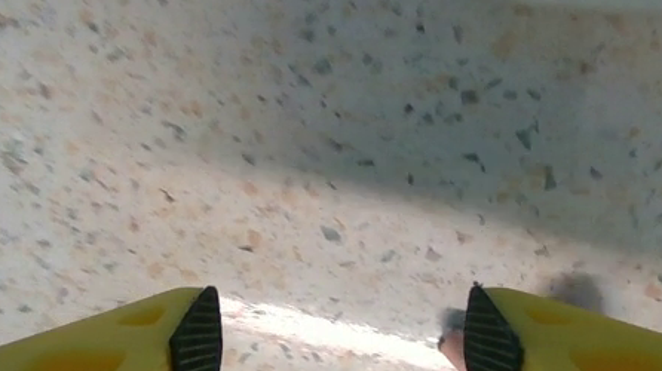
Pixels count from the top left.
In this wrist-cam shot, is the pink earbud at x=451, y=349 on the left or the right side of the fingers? right
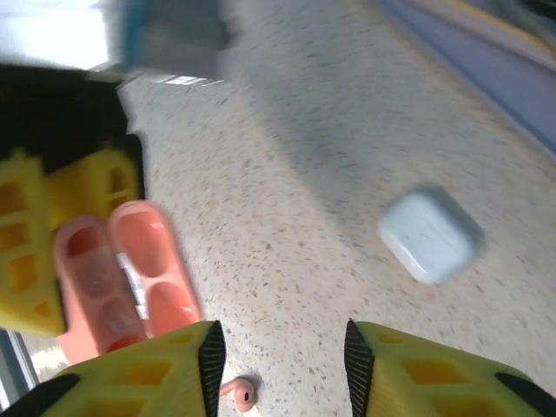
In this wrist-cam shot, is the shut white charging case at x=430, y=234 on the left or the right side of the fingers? right
